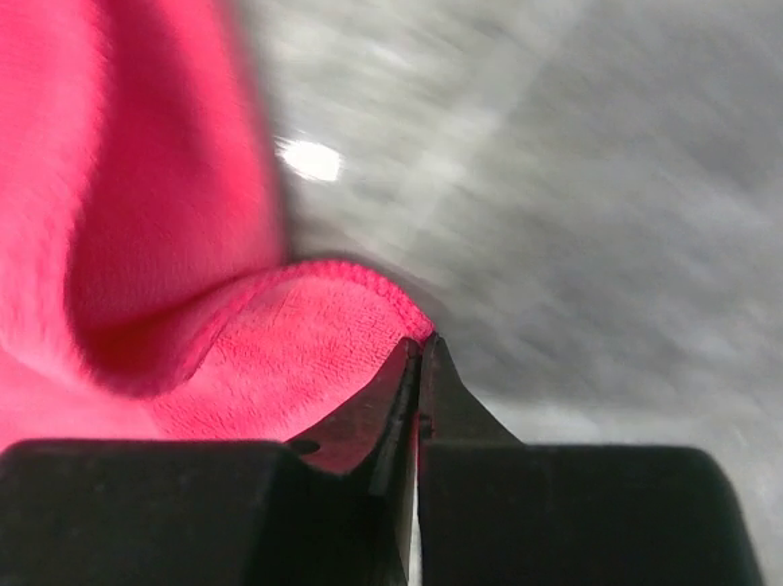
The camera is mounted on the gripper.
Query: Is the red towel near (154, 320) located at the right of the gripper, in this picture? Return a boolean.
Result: false
